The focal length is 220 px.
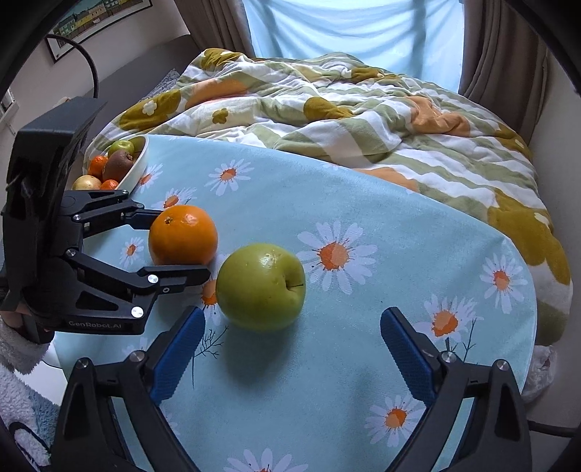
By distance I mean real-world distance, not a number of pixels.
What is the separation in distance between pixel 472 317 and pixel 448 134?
62.6cm

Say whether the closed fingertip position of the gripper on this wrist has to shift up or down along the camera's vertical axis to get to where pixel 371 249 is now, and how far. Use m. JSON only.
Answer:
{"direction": "up", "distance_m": 0.035}

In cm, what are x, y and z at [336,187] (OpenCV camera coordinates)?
(4.1, -5.5, 19.6)

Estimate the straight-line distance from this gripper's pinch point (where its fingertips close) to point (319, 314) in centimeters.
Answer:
2.6

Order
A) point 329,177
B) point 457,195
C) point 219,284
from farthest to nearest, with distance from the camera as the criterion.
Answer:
point 457,195
point 329,177
point 219,284

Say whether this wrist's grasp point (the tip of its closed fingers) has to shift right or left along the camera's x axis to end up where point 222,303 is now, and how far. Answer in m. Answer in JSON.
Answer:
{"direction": "left", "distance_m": 0.040}

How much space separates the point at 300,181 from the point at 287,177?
0.051 ft

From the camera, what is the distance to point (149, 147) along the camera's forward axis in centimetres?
32.3

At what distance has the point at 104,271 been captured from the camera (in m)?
0.098

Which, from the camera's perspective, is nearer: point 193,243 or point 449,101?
point 193,243

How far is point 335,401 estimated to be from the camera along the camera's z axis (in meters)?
0.115

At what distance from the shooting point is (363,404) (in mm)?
111

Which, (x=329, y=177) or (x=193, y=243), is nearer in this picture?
(x=193, y=243)

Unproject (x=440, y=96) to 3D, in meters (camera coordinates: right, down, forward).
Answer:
(0.612, -0.622, 0.594)

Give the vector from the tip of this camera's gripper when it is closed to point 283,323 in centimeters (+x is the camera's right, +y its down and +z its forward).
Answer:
(-0.5, 0.5, -1.0)

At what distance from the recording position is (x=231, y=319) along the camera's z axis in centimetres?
12.2

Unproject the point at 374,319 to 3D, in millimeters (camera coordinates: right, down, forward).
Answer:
(56, 48, 137)

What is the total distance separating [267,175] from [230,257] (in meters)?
0.124

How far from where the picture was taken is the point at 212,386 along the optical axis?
0.427 feet

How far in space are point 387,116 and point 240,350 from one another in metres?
0.601

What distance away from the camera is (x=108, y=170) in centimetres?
23.9

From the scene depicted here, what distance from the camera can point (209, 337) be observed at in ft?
0.488

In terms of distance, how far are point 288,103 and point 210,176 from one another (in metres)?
0.498

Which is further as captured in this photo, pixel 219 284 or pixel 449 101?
pixel 449 101

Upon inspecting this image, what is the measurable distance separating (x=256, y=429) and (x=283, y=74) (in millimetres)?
984

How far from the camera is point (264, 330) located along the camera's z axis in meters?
0.120

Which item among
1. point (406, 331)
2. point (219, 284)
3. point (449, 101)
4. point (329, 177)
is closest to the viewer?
point (406, 331)
